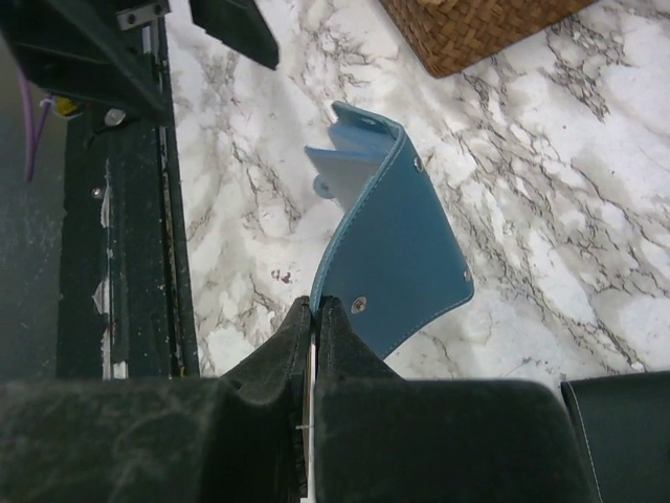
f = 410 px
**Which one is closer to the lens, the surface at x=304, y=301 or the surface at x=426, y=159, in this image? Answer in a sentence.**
The surface at x=304, y=301 is nearer the lens.

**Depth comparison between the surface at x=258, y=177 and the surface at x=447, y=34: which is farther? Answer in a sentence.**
The surface at x=258, y=177 is farther.

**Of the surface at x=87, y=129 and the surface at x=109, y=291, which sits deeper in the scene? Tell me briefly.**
the surface at x=87, y=129

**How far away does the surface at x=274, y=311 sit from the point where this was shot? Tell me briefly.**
Close to 13.6 inches.

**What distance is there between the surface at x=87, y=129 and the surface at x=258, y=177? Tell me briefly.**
Looks like 10.5 inches.

